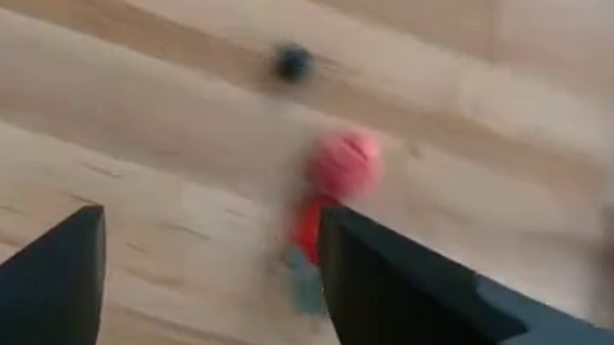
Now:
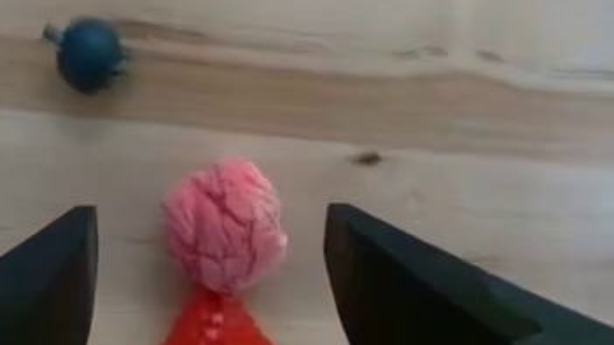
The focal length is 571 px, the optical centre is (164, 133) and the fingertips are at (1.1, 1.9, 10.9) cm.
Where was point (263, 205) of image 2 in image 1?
[371, 160]
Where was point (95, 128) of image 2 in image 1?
[281, 104]
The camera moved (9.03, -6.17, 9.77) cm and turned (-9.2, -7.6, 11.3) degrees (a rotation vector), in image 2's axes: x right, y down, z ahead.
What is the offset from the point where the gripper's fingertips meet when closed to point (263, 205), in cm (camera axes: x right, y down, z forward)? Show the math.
Match in image 1: (371, 160)
Lens distortion: small
With the camera's turn undone = (371, 160) rotated by (9.2, 7.6, -11.3) degrees = (456, 15)
Parallax in x = 456 - 263 = 193 px
Pixels from centre = 456 - 164 = 292 px
Depth = (focal length * move right - pixels from centre * move ahead) / parallax = (571 * 9.03 - 292 * 9.77) / 193 = (5156.13 - 2852.84) / 193 = 2303.29 / 193 = 11.9 cm
Right of the camera = (x - centre x) * depth / focal length = (263 - 164) * 11.9 / 571 = 2.1 cm
Down from the camera = (y - centre y) * depth / focal length = (205 - 133) * 11.9 / 571 = 1.5 cm
Offset = (right, down, depth) - fingertips = (2.1, 1.5, 11.9) - (1.1, 1.9, 10.9) = (1.0, -0.4, 1.0) cm
Between the fingers? maybe
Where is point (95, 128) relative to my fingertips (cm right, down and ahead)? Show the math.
Match in image 1: (281, 104)
Lens distortion: small
With the camera's turn undone = (281, 104) rotated by (9.2, 7.6, -11.3) degrees = (348, -24)
Parallax in x = 348 - 95 = 253 px
Pixels from centre = 348 - 164 = 184 px
Depth = (focal length * move right - pixels from centre * move ahead) / parallax = (571 * 9.03 - 184 * 9.77) / 253 = (5156.13 - 1797.68) / 253 = 3358.45 / 253 = 13.3 cm
Right of the camera = (x - centre x) * depth / focal length = (95 - 164) * 13.3 / 571 = -1.6 cm
Down from the camera = (y - centre y) * depth / focal length = (128 - 133) * 13.3 / 571 = -0.1 cm
Offset = (right, down, depth) - fingertips = (-1.6, -0.1, 13.3) - (1.1, 1.9, 10.9) = (-2.7, -2.0, 2.4) cm
Between the fingers? no
